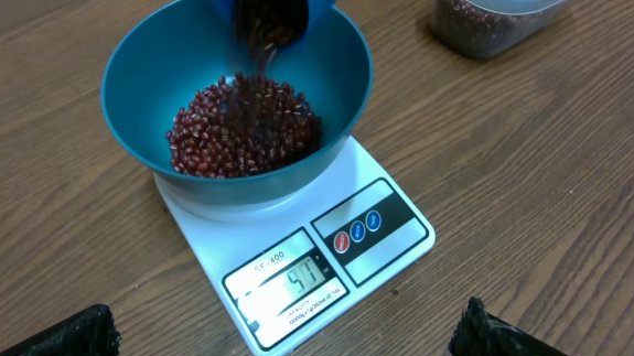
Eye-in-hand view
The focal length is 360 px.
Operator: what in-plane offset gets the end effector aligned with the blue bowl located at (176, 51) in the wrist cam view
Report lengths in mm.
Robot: 87 millimeters left / 54 millimeters up
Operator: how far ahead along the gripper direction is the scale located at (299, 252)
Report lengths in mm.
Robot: Around 136 millimeters
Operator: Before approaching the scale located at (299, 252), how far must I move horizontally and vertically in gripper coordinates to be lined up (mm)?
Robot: 5 millimeters right / 71 millimeters down
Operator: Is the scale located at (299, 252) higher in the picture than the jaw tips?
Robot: Yes
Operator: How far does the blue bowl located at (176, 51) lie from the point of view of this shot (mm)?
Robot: Around 270 millimeters
